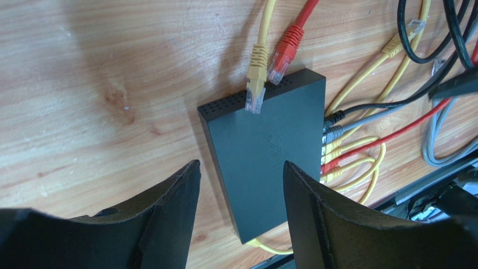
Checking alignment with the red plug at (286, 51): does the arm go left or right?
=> right
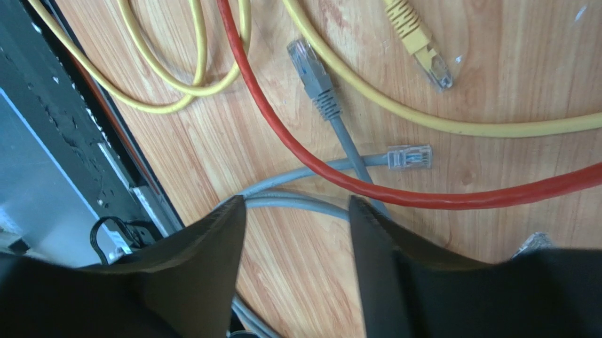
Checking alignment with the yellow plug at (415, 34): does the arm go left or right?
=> right
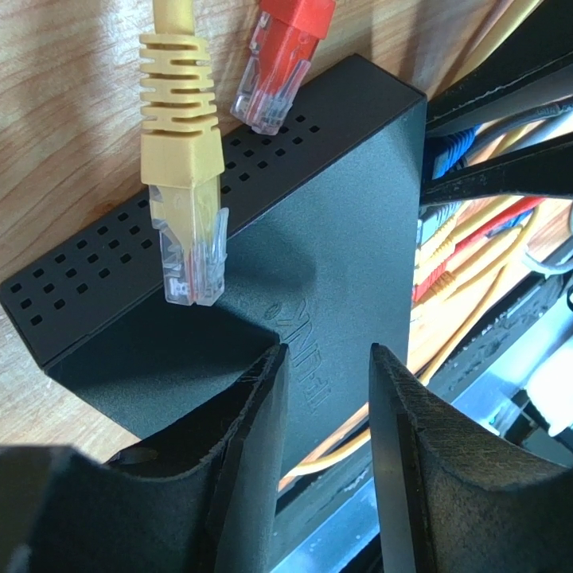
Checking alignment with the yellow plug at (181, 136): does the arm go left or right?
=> left
